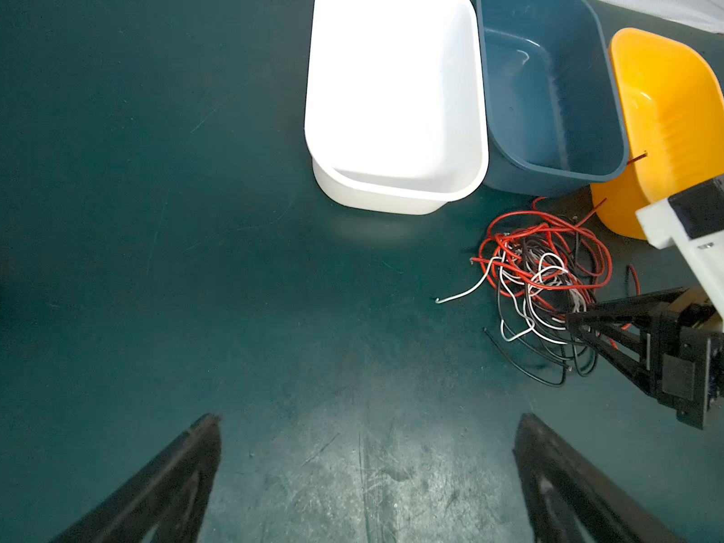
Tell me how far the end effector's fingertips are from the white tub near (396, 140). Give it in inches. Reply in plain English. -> I'd put it at 11.7 in.
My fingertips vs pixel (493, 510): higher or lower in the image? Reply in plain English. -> In the image, the fingertips appear higher than pixel (493, 510).
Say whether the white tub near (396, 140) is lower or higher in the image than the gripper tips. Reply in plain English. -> In the image, the white tub near (396, 140) appears higher than the gripper tips.
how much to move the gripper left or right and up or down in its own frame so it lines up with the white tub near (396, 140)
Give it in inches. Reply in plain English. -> It's 1.5 in to the right and 1.9 in up.
